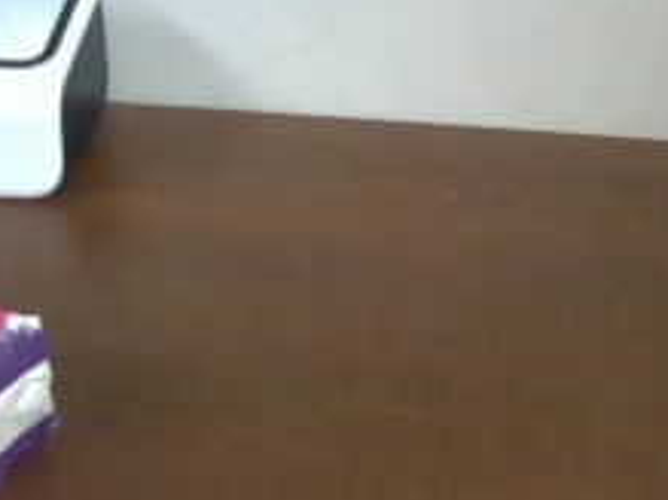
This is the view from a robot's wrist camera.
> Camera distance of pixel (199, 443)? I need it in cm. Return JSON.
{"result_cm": 36.7}
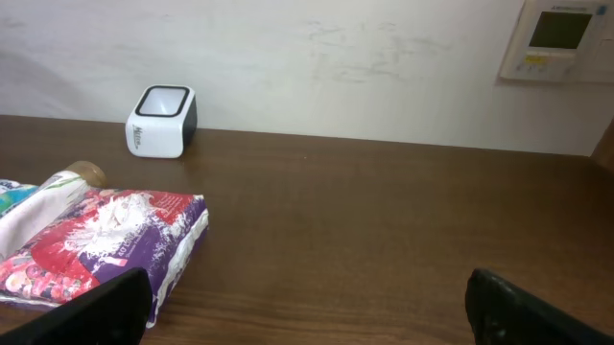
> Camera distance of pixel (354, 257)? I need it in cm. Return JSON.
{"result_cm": 34.0}
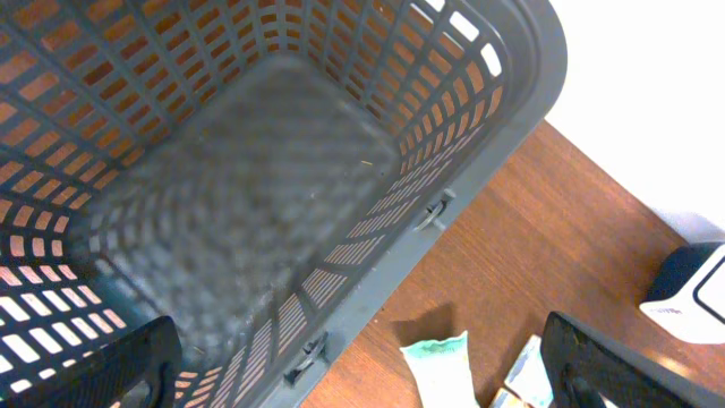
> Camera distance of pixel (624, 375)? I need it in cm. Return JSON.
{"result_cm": 6.7}
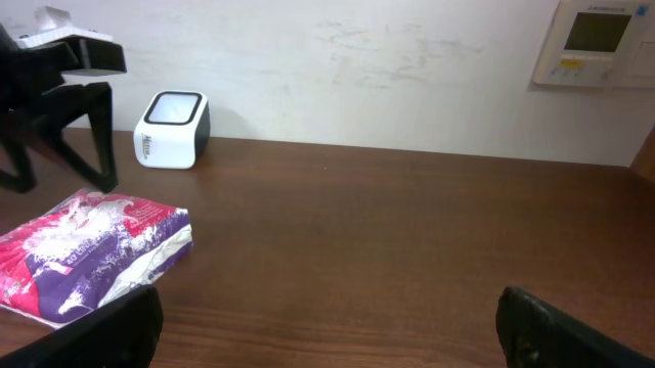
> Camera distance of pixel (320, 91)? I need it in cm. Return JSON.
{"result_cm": 58.4}
